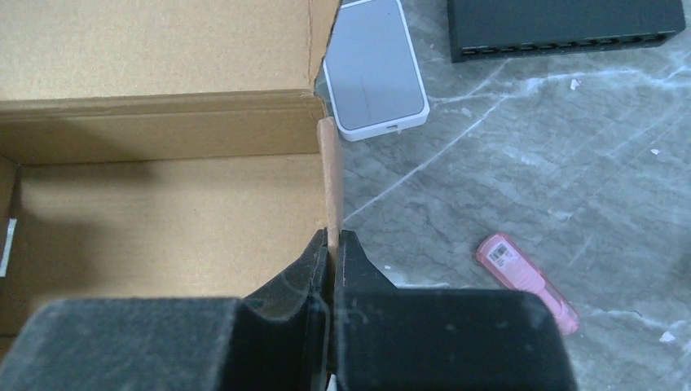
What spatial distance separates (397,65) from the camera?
26.6cm

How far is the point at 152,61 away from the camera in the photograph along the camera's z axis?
0.443ft

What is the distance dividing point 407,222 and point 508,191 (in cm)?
8.0

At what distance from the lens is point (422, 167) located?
277mm

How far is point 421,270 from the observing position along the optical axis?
0.268 metres

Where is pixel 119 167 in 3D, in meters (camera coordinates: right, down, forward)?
(-0.121, -0.014, 0.183)

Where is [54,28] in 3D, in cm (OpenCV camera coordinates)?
(-12.0, -6.7, 14.1)

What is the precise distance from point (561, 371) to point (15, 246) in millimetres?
239

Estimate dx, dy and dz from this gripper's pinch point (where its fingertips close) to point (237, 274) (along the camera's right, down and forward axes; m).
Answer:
(-0.050, 0.021, 0.021)

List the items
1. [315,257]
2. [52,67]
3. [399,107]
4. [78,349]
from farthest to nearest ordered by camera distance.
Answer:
[399,107]
[52,67]
[315,257]
[78,349]

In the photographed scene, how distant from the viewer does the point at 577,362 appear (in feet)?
0.823

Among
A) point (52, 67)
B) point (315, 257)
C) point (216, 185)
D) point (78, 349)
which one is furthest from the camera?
point (216, 185)

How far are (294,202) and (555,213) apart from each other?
0.202 metres

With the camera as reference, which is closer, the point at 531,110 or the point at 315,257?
the point at 315,257

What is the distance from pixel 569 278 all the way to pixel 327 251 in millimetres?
225

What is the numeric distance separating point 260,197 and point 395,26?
17.8 cm

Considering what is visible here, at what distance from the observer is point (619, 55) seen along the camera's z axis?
0.896 feet

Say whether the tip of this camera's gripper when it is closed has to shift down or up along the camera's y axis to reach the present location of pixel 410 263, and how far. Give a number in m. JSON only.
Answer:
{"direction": "down", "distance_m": 0.034}

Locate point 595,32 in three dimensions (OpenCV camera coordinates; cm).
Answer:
(17.6, -11.7, 25.3)

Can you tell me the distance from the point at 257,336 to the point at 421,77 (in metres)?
0.277

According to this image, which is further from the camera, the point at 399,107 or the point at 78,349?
the point at 399,107

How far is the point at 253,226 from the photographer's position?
17.4cm

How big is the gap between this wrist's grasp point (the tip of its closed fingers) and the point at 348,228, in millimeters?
128

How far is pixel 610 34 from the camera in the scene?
25.2 centimetres

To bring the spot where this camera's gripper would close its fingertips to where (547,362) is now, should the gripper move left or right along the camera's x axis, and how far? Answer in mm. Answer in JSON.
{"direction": "right", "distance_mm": 22}

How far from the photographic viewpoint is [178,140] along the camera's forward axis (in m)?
0.163

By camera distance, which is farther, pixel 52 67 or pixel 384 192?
pixel 384 192
